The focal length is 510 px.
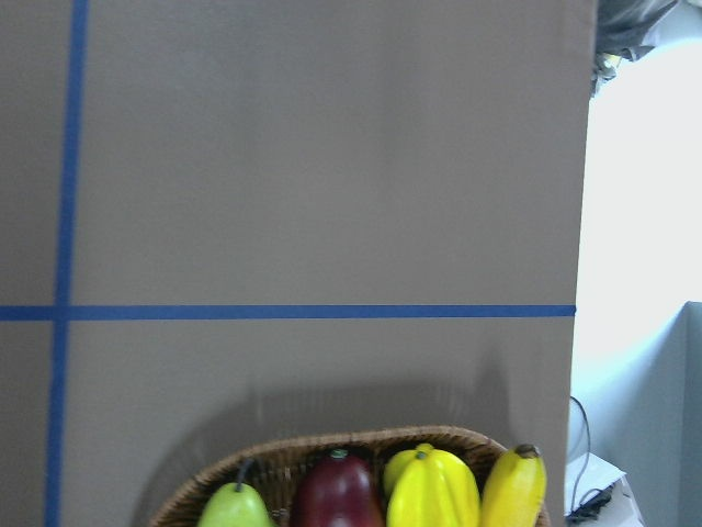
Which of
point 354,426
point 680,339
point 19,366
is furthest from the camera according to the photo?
point 680,339

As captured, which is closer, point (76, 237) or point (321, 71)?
point (76, 237)

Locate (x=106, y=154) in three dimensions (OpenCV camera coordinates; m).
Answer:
(-0.168, -0.074, 0.347)

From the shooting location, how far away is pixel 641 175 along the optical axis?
50.50 inches

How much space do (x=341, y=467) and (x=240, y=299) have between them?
140mm

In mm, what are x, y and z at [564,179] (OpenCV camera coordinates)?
(179, -69, 425)

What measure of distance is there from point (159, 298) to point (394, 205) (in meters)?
0.19

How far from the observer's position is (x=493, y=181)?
411 mm

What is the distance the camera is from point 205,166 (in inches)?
14.22

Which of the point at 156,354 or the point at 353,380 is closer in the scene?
the point at 156,354

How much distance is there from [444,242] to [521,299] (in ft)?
0.27

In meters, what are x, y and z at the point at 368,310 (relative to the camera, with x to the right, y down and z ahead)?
(0.013, 0.038, 0.392)

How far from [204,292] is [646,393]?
1.32 m

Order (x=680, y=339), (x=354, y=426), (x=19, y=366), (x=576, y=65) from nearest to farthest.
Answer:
(x=19, y=366) → (x=354, y=426) → (x=576, y=65) → (x=680, y=339)

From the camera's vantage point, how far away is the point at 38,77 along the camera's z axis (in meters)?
0.34

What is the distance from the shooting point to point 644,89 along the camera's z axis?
1273 millimetres

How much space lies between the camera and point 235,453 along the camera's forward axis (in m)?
0.37

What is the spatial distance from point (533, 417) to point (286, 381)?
0.21 m

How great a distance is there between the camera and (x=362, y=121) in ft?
1.26

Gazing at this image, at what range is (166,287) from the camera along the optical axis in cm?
35.8

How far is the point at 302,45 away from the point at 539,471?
0.35 metres

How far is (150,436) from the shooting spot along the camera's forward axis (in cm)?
36.0

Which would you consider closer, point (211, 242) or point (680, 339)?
point (211, 242)
